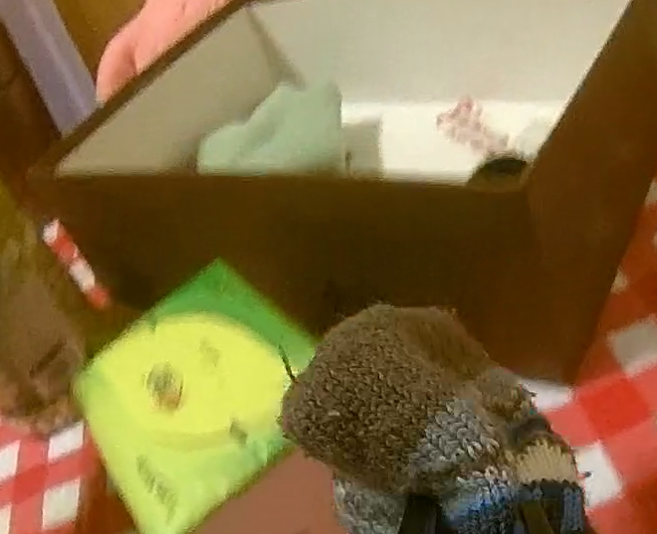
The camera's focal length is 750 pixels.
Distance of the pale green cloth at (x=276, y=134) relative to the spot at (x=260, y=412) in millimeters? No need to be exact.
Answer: roughly 297 millimeters
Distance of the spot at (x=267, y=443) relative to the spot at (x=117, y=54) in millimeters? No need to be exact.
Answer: roughly 491 millimeters
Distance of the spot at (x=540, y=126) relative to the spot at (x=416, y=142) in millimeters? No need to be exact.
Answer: roughly 90 millimeters
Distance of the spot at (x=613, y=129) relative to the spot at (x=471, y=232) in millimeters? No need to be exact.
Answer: roughly 109 millimeters
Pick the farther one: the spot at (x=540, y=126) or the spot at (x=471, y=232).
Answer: the spot at (x=540, y=126)
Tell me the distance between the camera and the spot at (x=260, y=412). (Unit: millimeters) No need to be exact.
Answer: roughly 267 millimeters
